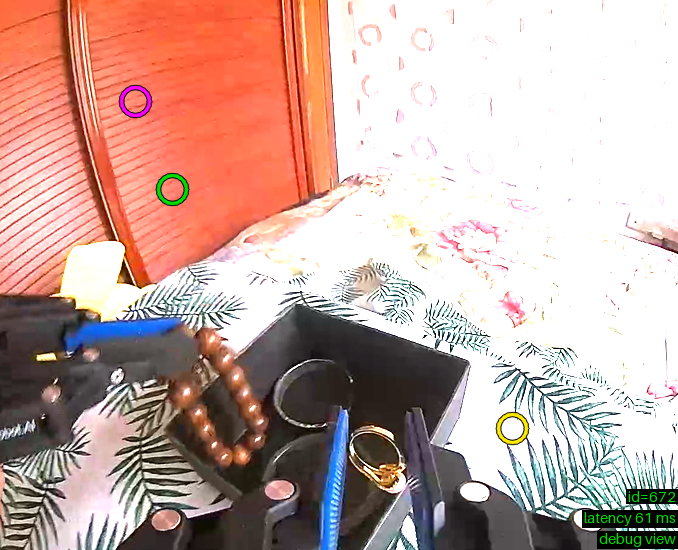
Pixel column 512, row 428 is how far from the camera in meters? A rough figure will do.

0.21

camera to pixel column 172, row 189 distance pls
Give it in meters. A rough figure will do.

0.93

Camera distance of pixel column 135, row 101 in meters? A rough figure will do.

0.75

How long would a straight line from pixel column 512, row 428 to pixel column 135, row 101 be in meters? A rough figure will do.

0.99

